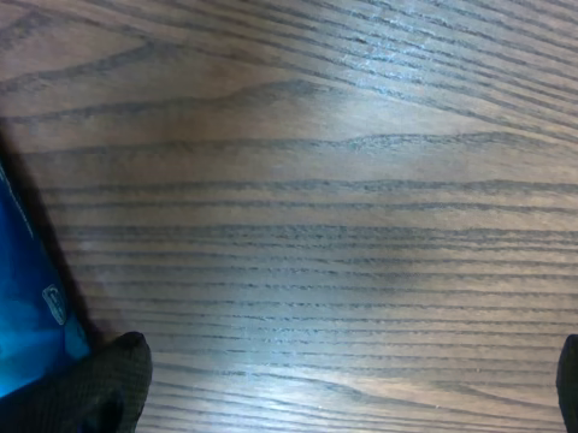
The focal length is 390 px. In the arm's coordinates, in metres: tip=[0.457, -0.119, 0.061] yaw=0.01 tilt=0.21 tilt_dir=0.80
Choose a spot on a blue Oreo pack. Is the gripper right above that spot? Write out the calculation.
Blue Oreo pack: at (24, 340)
Going straight down, the gripper lands at: (321, 251)
Gap right in the image ≈ -0.098 m
Gap up in the image ≈ -0.016 m
Image right, in the arm's axes = (cos(yaw), sin(yaw)) = (cos(0.01), sin(0.01)) = (1.000, 0.010)
Image up, in the arm's axes = (-sin(yaw), cos(yaw)) = (-0.010, 1.000)
Move = gap right × image right + gap up × image up = -0.098 × (1.000, 0.010) + (-0.016) × (-0.010, 1.000) = (-0.098, -0.017) m
New position = tip + move = (0.457, -0.119) + (-0.098, -0.017) = (0.359, -0.136) m
Distance to move = √((-0.098)² + (-0.017)²) = 0.099 m
Lined up (within 0.02 m)? 0.099 ≥ 0.02, so no
